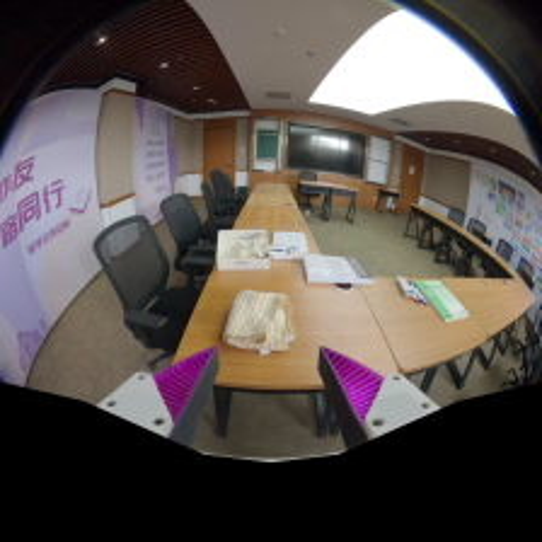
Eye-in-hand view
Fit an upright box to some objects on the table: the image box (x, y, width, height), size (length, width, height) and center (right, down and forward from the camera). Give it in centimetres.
beige folded cloth: [223, 290, 72, 63]; [16.8, 15.7, 7.1]; [-2.4, 13.9, 55.6] cm

